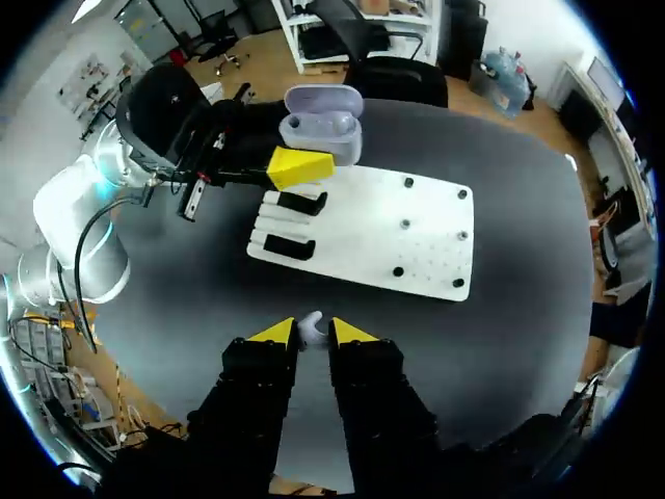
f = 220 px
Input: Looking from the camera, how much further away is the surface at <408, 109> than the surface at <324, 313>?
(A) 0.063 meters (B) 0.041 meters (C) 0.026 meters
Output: (A)
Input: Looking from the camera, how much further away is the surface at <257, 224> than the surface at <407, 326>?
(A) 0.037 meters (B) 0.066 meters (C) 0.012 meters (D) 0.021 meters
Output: (B)
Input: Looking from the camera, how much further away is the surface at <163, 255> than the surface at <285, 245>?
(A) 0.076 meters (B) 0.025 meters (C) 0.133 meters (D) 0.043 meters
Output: (A)
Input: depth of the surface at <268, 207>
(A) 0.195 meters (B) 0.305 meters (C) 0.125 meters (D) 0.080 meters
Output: (B)
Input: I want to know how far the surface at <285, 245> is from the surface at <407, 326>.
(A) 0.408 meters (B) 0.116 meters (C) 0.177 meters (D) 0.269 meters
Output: (C)
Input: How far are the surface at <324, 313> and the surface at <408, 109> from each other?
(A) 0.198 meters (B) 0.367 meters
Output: (B)
